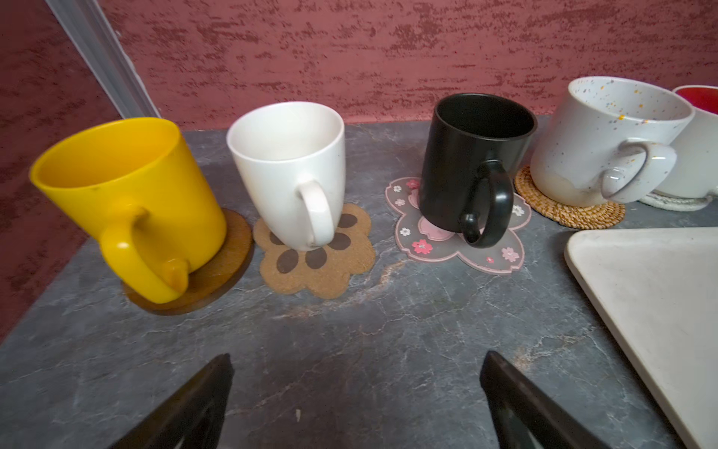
Query: Can the camera see the woven rattan round right now? Format: JSON
Result: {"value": true}
Query: I want to know how far the spot at (x=64, y=96) is from the camera. I need it in inches. Format: JSON
Result: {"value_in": 12.2}
Query: Point to the tan paw-shaped mat. Format: JSON
Result: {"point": [322, 272]}
Query: Point to a brown disc. Format: JSON
Result: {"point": [217, 272]}
Query: Say whether the spot at (x=414, y=35) is located less than 30 in from the camera that shot this. Format: JSON
Result: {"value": true}
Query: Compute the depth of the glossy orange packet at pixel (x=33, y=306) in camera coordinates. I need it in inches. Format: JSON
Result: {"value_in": null}
